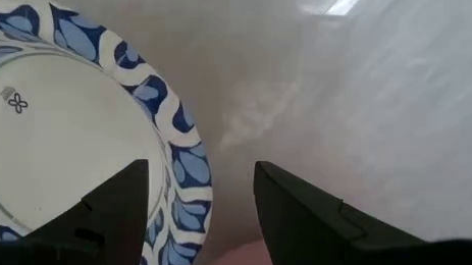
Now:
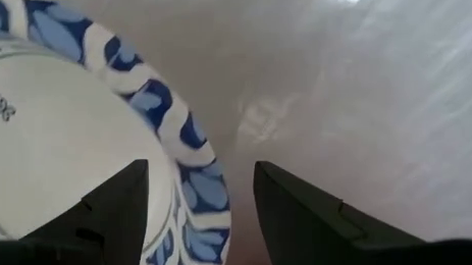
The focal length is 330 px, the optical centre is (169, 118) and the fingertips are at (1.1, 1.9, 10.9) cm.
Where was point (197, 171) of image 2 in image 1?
[185, 151]
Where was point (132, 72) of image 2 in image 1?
[135, 70]
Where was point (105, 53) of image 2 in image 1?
[115, 54]
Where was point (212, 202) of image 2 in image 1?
[197, 177]
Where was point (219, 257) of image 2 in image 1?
[202, 226]
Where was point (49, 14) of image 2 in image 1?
[72, 22]
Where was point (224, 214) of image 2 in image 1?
[207, 189]
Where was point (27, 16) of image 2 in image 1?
[53, 23]
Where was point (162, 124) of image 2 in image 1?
[158, 112]
